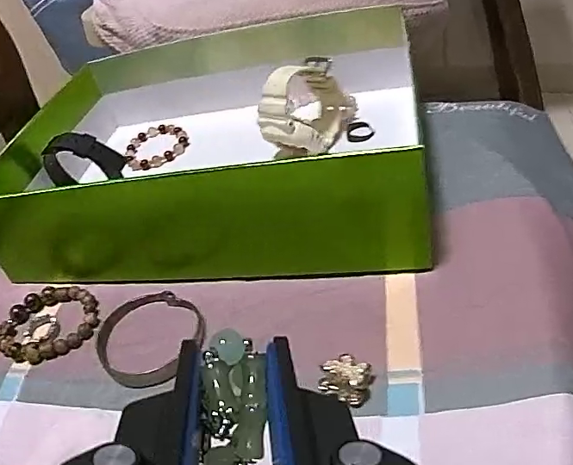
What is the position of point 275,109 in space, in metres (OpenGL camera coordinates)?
(-0.006, 0.077, -0.329)

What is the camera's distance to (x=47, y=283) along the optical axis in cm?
32.0

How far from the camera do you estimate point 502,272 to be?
0.248m

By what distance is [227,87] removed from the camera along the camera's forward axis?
42.7cm

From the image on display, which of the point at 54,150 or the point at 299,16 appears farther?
the point at 299,16

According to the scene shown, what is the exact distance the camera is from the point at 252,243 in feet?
0.875

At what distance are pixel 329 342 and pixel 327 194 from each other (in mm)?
69

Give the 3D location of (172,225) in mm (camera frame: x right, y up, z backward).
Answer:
(-58, 4, -266)

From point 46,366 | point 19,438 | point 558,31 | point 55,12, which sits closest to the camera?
point 19,438

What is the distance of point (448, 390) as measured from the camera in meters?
0.210

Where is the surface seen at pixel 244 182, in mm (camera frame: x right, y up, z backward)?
(-19, 23, -241)

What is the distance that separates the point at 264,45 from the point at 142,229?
7.99 inches

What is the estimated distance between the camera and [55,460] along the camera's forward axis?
217 millimetres

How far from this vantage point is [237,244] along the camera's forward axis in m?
0.269

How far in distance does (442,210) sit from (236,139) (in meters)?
0.180

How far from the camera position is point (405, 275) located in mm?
265

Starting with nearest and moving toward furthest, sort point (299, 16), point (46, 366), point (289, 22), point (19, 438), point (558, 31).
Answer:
point (19, 438) → point (46, 366) → point (289, 22) → point (299, 16) → point (558, 31)

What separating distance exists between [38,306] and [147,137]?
0.187 m

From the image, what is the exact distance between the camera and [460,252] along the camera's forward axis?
0.265m

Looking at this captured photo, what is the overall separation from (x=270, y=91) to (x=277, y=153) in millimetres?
44

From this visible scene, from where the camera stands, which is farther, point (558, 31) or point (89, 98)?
point (558, 31)

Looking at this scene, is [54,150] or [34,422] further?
[54,150]

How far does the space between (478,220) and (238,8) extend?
290 mm
